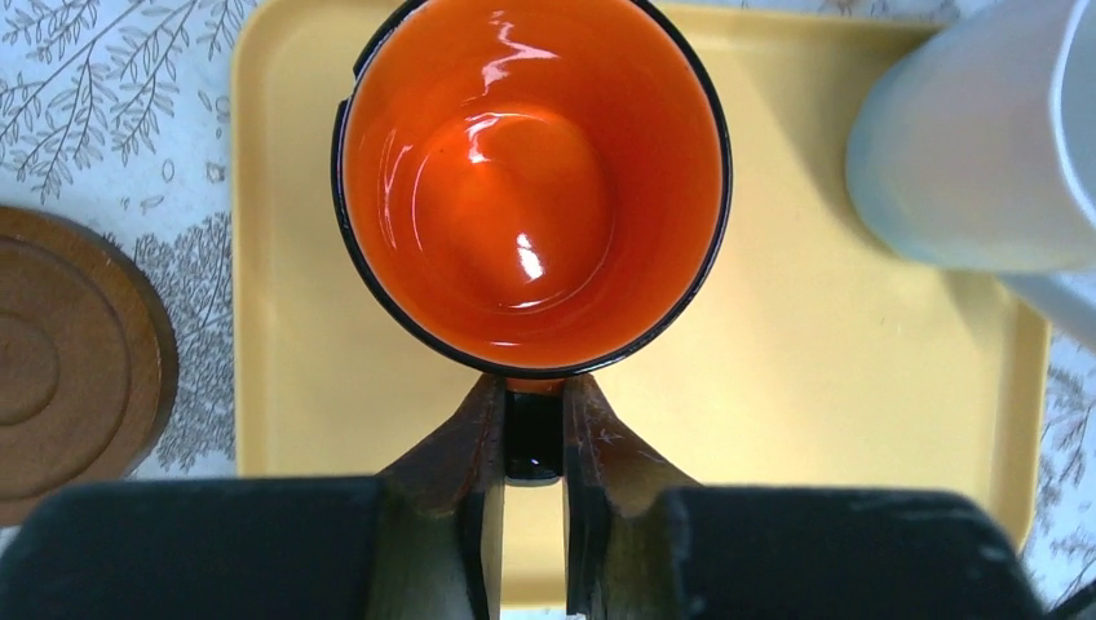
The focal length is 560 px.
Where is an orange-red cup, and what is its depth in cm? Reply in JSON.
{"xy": [530, 151], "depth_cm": 16.0}
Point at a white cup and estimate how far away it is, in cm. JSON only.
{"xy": [972, 138], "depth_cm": 15.1}
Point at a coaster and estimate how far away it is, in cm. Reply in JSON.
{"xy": [89, 362], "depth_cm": 18.9}
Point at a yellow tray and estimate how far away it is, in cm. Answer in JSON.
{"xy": [847, 364], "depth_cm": 22.4}
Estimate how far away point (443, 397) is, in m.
0.208
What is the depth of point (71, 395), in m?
0.189
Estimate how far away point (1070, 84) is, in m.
0.144
